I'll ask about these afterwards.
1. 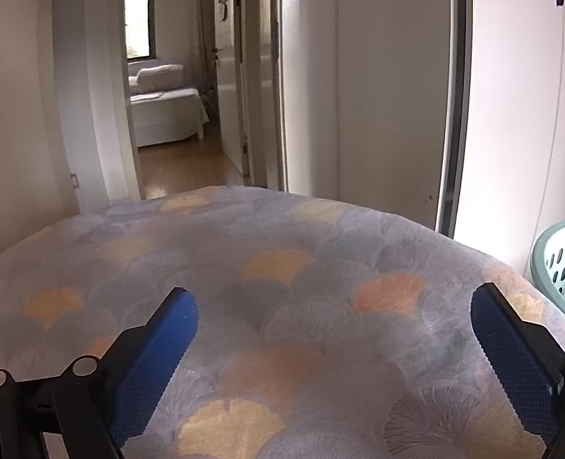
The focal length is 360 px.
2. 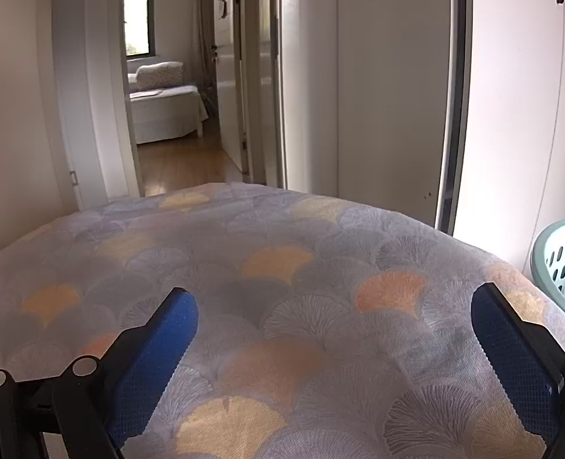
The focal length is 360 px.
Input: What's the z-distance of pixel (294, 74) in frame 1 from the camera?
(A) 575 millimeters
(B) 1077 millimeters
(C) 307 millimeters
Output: B
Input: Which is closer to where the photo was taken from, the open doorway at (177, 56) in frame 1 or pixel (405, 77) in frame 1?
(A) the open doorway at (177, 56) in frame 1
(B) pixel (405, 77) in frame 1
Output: B
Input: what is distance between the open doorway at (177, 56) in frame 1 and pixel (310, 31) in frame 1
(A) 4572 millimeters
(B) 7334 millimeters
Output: A
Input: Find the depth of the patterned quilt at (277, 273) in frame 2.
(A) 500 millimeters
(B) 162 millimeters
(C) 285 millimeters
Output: C
